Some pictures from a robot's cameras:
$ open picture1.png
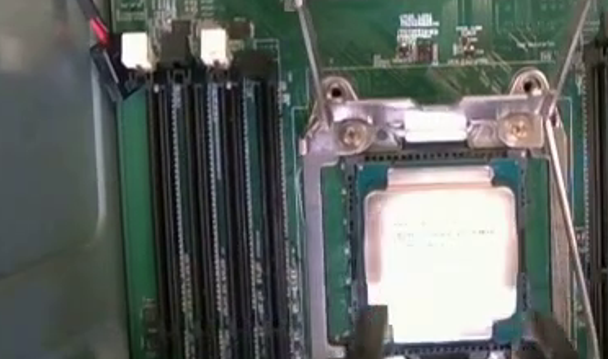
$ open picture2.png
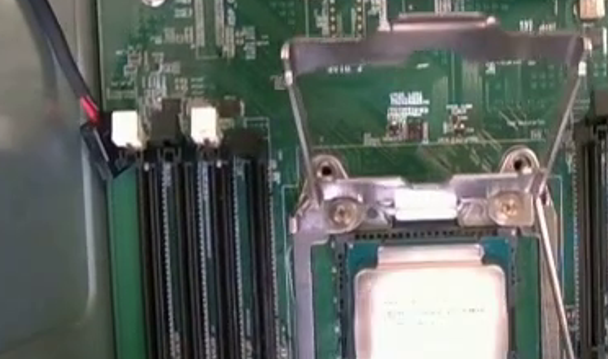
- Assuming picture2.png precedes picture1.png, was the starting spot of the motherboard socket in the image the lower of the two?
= yes
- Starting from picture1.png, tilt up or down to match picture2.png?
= up
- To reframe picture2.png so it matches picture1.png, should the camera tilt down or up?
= down
